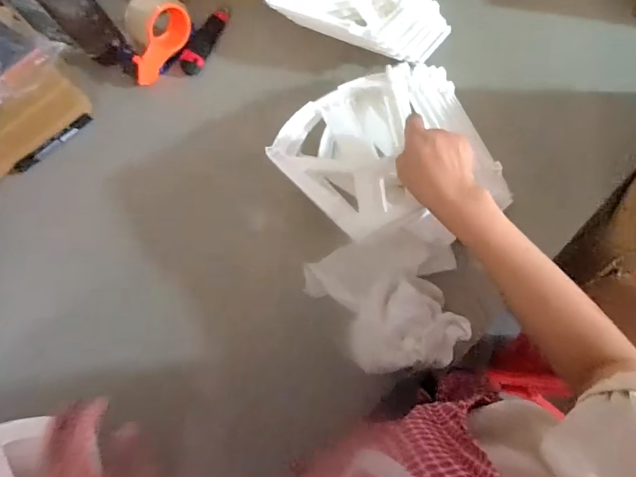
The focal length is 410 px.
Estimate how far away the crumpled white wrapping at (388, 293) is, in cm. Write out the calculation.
Edges: (305, 266), (455, 266)
Physical span ≈ 19.5 cm
Span in the image = 455 - 305 = 150 px
Distance from the camera = focal length · physical span / span in the image = 410 · 19.5 / 150 = 53.3 cm
